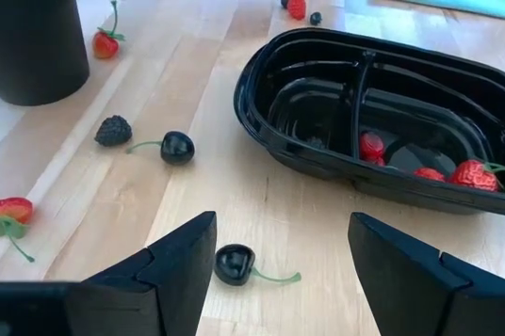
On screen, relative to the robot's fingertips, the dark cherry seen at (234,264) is lower.
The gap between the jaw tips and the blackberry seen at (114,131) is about 18.0cm.
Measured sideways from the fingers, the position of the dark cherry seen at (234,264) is 2.4cm left.
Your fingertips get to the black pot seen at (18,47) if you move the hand 18.1cm left, 6.6cm up and 13.6cm forward.
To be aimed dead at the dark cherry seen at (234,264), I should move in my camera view down.
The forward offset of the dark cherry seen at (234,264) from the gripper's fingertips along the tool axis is 5.3cm.
